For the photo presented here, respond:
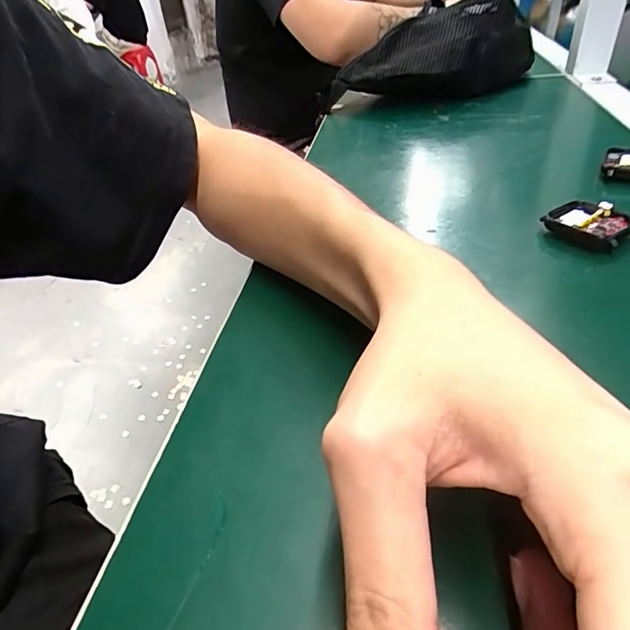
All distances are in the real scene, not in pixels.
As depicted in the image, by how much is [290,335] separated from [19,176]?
0.15 metres

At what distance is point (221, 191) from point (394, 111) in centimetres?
35.5

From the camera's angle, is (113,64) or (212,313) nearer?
(113,64)

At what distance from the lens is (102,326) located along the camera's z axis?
163.0cm

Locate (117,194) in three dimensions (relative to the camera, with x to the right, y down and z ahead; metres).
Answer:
(-0.117, -0.071, 0.274)

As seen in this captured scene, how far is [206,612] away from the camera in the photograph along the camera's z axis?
5.41 inches

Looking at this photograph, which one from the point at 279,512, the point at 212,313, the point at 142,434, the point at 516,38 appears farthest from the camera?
the point at 212,313

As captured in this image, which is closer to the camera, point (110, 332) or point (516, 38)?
point (516, 38)

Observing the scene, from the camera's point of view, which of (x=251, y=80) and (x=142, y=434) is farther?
(x=142, y=434)

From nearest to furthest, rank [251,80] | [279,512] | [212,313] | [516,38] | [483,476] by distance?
1. [483,476]
2. [279,512]
3. [516,38]
4. [251,80]
5. [212,313]

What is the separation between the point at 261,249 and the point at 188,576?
17.3 centimetres

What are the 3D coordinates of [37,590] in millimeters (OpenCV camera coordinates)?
(-175, 173, 285)

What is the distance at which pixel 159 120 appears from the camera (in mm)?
287

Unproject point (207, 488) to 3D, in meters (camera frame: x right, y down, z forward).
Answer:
(-0.041, 0.066, 0.173)

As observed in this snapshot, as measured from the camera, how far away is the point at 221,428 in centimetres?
19.5

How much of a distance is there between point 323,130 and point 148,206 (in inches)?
14.71

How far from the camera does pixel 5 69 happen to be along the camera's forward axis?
21.6 centimetres

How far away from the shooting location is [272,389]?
0.21 meters

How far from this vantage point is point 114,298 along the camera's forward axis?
1.71m

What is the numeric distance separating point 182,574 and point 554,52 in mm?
1031

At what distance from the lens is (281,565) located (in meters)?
0.14

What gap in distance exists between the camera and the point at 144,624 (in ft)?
0.45

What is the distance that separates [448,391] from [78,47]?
266mm
